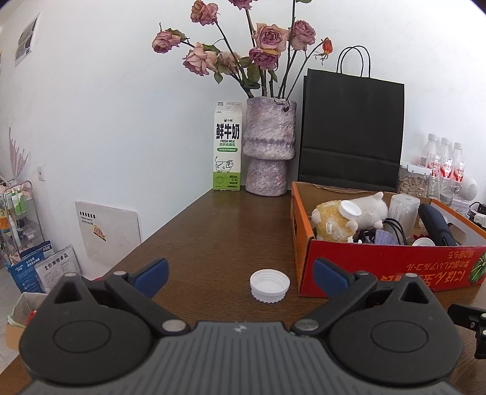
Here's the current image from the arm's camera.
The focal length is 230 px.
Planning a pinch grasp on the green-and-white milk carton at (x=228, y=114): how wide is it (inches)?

2.7 in

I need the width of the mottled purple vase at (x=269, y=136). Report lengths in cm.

12.2 cm

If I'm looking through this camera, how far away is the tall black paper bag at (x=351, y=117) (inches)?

18.2 in

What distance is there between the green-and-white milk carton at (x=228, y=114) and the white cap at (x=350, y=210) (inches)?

15.9 in

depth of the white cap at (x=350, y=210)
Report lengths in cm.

25.4 cm

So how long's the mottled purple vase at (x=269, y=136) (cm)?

23.9 cm

